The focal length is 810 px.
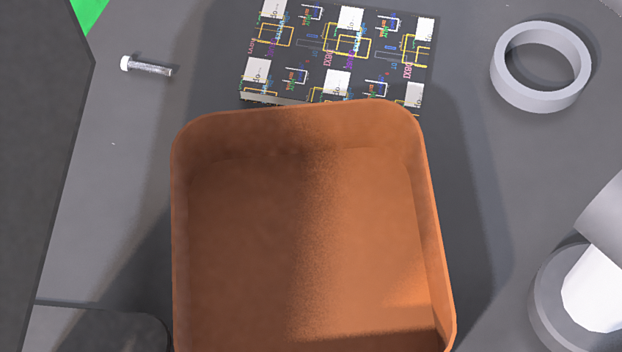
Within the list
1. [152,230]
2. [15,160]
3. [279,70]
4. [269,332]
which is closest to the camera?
[15,160]

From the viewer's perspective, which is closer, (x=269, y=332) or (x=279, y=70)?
(x=269, y=332)

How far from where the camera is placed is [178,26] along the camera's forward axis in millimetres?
860

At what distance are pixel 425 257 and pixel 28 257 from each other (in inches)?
13.28

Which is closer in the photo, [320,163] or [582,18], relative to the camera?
[320,163]

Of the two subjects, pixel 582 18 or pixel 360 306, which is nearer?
pixel 360 306

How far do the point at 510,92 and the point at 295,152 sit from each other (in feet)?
0.722

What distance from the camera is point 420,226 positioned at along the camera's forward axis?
0.734m

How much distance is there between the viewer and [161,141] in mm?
797

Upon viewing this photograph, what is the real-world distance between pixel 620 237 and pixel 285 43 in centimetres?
41.2

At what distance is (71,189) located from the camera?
774mm

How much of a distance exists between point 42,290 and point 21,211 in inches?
7.48

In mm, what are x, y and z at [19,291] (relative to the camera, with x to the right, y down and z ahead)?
(-204, 81, 567)

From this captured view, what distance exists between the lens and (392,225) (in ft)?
2.459

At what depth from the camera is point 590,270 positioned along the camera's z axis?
0.611 m

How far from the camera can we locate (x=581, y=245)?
704mm

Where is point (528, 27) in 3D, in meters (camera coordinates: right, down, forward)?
(0.221, -0.151, 0.824)

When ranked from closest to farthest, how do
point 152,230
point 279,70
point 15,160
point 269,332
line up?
1. point 15,160
2. point 269,332
3. point 152,230
4. point 279,70

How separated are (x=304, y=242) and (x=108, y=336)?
0.191m

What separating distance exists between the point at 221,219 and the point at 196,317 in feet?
0.314

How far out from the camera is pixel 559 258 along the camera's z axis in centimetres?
69.9

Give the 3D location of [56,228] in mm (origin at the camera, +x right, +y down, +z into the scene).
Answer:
(-237, 49, 755)

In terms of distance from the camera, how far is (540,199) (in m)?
0.763
